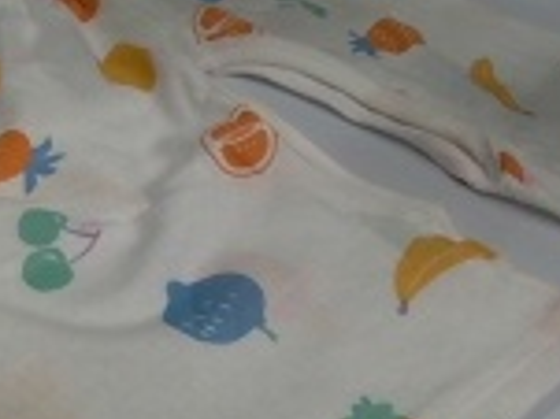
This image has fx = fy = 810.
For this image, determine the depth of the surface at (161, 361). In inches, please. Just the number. 7.8
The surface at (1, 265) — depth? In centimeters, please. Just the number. 21.8
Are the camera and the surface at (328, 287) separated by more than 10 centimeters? yep
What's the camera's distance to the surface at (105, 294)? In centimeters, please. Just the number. 21.6
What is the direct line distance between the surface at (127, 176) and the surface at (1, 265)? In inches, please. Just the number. 2.2
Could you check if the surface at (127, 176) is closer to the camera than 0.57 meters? yep
